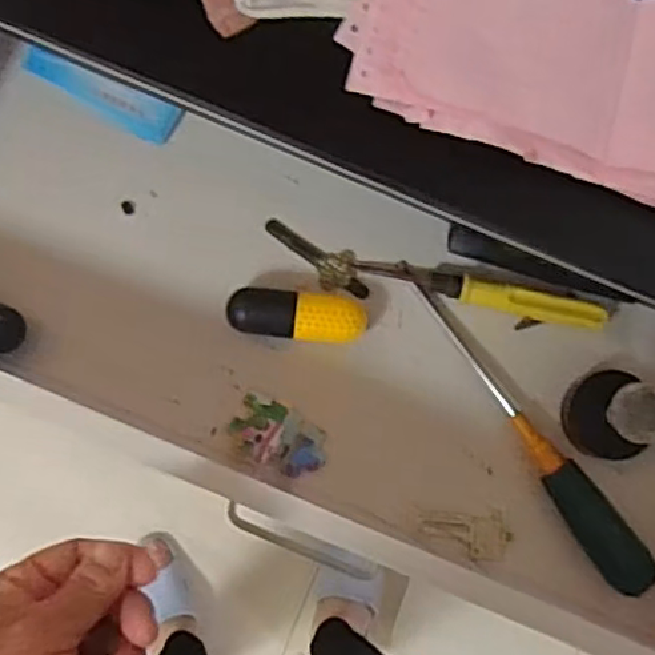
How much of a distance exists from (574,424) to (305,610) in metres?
0.831

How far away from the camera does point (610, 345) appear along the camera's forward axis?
54.3 centimetres

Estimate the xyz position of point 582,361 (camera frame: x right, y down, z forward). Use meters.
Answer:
(0.170, 0.023, 0.546)

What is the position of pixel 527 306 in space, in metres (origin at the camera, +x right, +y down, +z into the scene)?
(0.130, -0.013, 0.529)

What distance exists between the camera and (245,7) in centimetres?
42.4

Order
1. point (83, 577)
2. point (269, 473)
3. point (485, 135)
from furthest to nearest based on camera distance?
point (269, 473)
point (485, 135)
point (83, 577)

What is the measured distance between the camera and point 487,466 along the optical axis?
53.3cm

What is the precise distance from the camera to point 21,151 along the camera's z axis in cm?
54.3

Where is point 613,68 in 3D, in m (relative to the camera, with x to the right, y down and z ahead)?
(0.149, -0.135, 0.423)

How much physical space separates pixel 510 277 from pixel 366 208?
10.7cm

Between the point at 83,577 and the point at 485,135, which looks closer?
the point at 83,577

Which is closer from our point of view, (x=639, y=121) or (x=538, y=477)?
(x=639, y=121)

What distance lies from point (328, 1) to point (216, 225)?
0.579ft

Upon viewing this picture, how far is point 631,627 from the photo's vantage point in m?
0.507

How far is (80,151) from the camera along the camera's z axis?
546 mm

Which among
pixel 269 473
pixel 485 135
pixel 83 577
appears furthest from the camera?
pixel 269 473

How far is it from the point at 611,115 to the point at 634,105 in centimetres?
1.4

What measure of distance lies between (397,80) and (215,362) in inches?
8.77

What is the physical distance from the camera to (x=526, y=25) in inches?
16.38

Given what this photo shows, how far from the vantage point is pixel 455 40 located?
1.353ft

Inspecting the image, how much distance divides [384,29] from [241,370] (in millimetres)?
232

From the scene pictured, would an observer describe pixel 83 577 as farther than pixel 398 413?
No

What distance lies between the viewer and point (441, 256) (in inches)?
21.69
